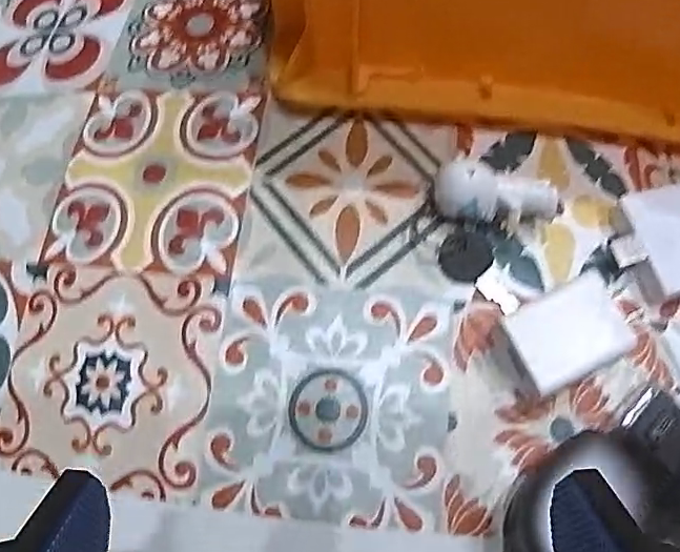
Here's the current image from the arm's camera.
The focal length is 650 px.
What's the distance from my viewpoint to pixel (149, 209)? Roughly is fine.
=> Its depth is about 28 centimetres.
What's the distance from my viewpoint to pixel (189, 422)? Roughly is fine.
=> Its depth is about 24 centimetres.
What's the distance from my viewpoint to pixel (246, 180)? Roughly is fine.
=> Its depth is about 29 centimetres.
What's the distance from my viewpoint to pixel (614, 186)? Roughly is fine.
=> Its depth is about 28 centimetres.
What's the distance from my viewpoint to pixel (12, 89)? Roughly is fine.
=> Its depth is about 32 centimetres.
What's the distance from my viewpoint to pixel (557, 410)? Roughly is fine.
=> Its depth is about 24 centimetres.
